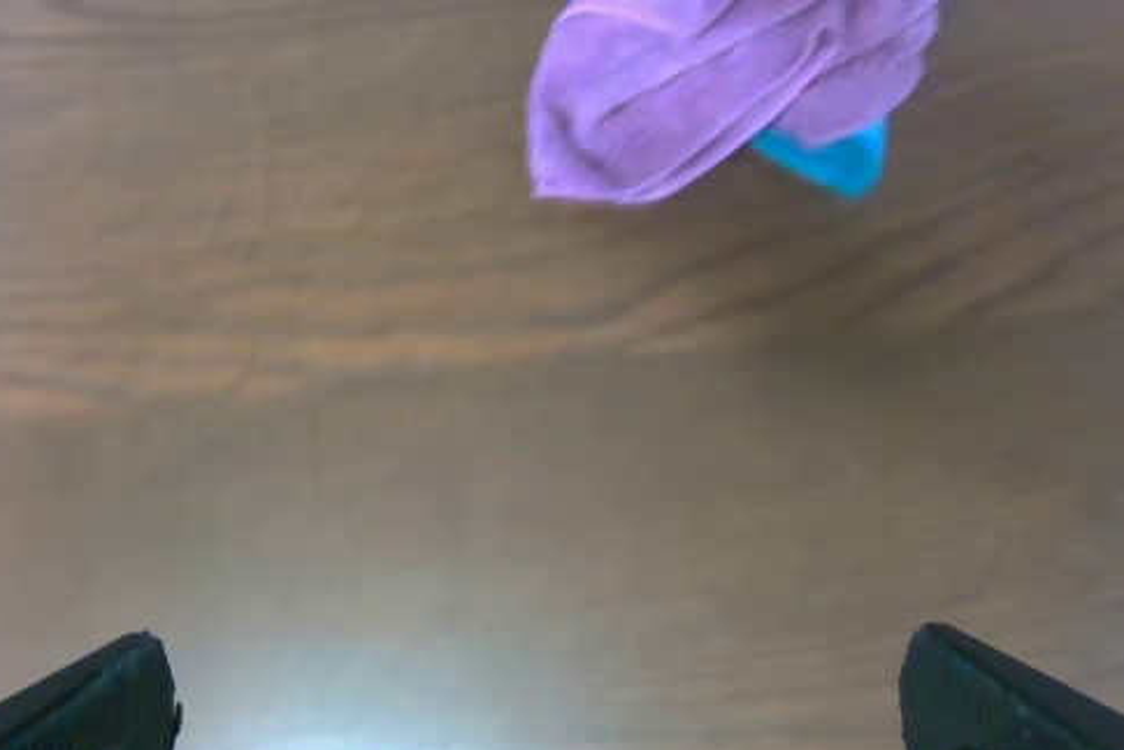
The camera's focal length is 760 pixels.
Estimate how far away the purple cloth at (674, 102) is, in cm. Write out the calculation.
Real span ≈ 16.3 cm
Edge pixels: (528, 102), (899, 102)
Span in pixels = 899 − 528 = 371 px
Distance from the camera = focal length × real span ÷ span in pixels = 760 × 16.3 ÷ 371 = 33.4 cm
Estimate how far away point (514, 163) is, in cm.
36.3
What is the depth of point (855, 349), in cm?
32.7
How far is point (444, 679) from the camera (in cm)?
31.6
